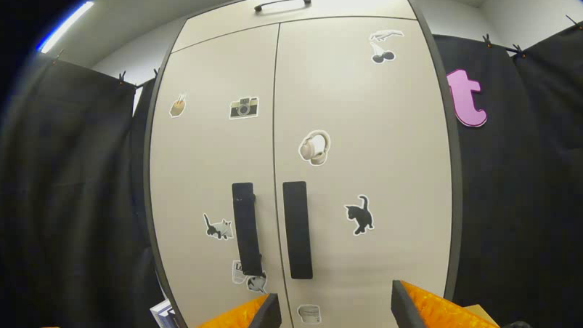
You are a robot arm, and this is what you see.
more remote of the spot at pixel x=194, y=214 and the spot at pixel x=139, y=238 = spot at pixel x=139, y=238
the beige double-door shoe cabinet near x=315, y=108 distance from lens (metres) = 0.343
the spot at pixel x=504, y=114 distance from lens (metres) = 0.743
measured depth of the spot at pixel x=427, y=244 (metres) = 0.280
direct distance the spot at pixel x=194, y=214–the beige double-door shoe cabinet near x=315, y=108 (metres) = 0.297
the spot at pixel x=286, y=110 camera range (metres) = 0.357
